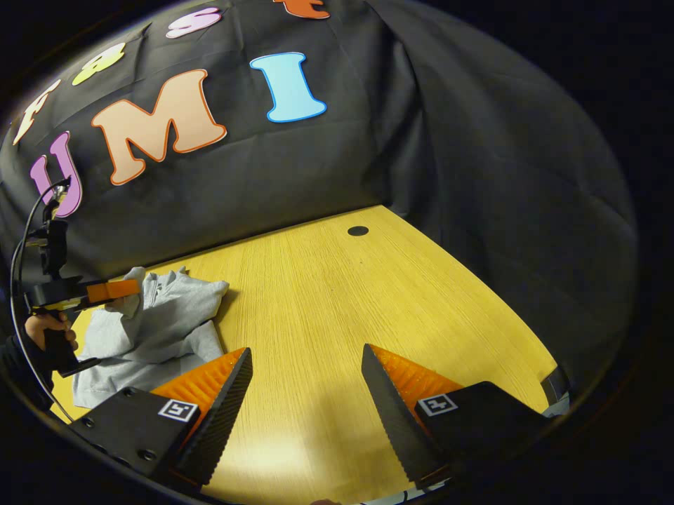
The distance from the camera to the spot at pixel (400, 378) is 9.9 centimetres.
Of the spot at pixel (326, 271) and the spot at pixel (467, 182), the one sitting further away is the spot at pixel (467, 182).
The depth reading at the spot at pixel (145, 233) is 51.7 centimetres.
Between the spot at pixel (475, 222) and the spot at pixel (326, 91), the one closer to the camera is the spot at pixel (326, 91).
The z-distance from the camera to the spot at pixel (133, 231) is 49.2 centimetres.
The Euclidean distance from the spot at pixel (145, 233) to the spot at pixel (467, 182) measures 103.8 centimetres.
